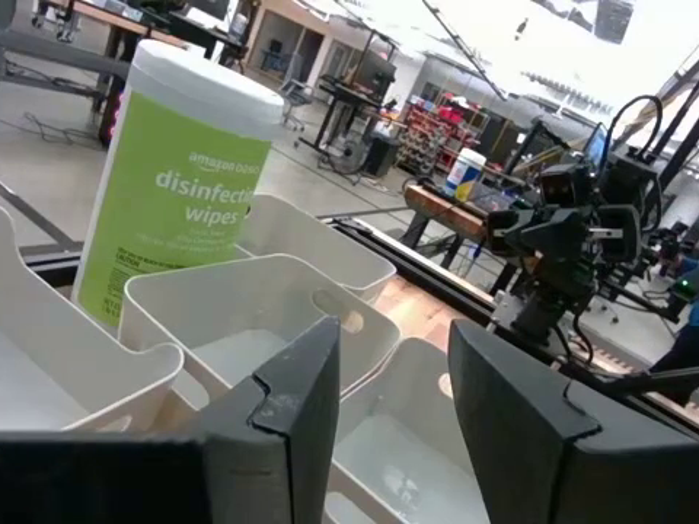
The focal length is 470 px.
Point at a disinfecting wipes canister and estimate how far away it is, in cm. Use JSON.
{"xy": [195, 130], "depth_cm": 29.9}
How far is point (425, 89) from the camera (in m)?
4.940
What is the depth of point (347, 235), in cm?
82.8
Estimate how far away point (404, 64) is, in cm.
495.0
